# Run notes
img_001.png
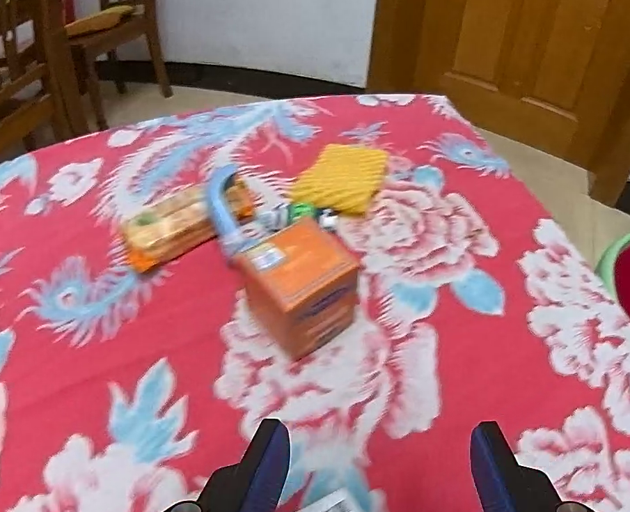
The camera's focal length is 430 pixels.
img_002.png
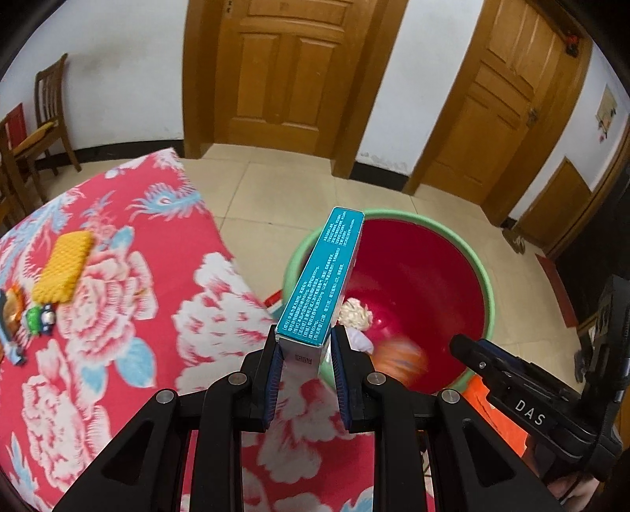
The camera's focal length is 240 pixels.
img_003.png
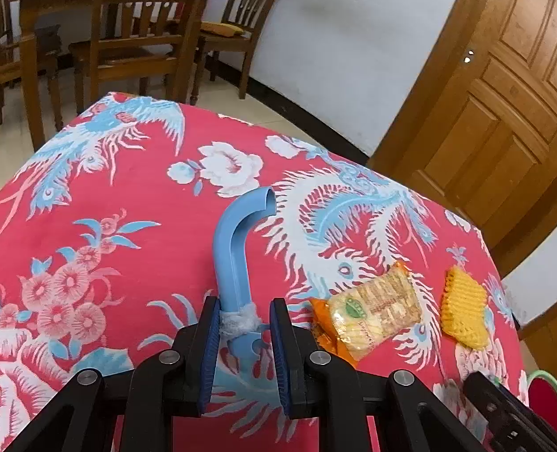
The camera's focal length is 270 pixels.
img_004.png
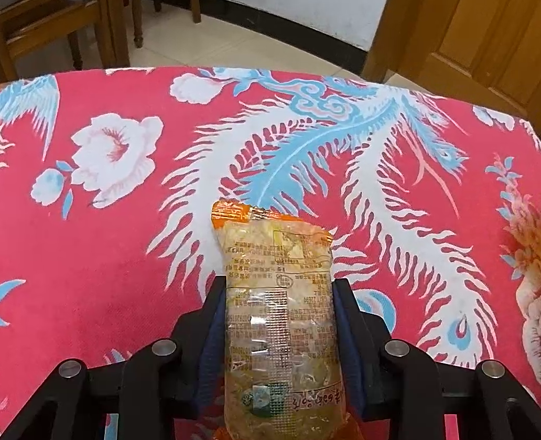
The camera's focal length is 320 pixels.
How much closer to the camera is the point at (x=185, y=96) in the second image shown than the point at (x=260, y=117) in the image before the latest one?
26.2 inches
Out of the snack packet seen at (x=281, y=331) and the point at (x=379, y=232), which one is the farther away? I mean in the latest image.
the point at (x=379, y=232)
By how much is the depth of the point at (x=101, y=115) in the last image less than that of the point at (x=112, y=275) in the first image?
3.5 inches
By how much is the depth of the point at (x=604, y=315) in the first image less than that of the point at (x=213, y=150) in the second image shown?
41.5 inches
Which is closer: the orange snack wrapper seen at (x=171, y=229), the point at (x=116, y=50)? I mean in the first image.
the orange snack wrapper seen at (x=171, y=229)
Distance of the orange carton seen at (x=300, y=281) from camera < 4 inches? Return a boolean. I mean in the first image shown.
false
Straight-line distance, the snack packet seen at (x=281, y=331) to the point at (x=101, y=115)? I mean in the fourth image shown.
6.9 inches
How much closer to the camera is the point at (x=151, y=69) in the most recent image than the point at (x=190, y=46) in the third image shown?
29.9 inches
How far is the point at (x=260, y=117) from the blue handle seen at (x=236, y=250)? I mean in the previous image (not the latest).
62.6 inches
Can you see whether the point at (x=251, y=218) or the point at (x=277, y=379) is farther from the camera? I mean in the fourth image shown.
the point at (x=251, y=218)
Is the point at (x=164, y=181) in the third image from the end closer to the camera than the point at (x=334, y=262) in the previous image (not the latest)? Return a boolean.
false
